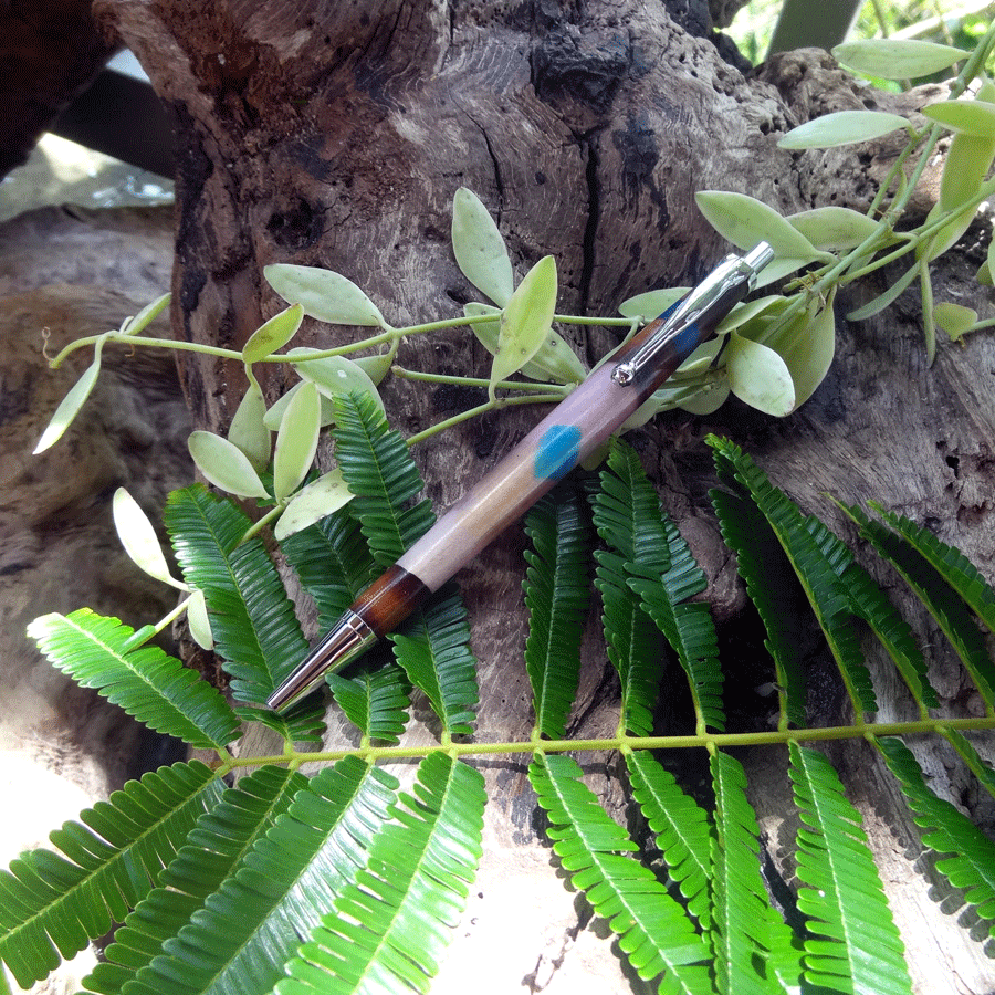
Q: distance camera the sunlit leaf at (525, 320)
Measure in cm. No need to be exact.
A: ~21cm
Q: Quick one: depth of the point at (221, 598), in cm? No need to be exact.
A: ~22cm
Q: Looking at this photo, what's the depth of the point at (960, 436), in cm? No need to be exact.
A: ~25cm
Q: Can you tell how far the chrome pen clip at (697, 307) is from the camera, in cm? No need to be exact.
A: ~22cm
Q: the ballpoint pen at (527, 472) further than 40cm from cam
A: No
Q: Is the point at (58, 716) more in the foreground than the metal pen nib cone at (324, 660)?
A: No
